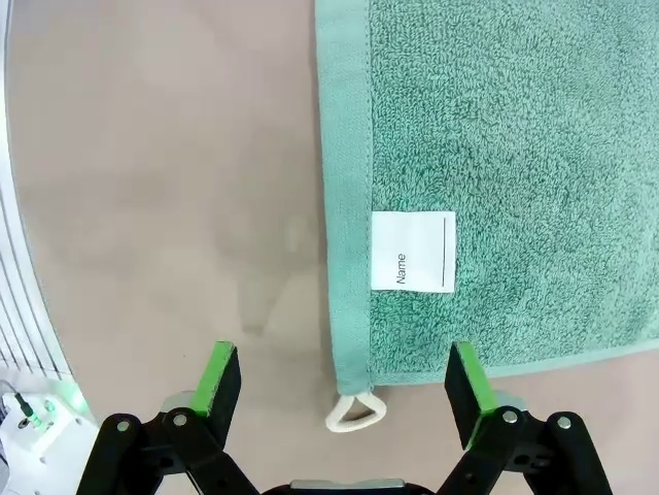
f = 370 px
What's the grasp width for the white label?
1.3 inches
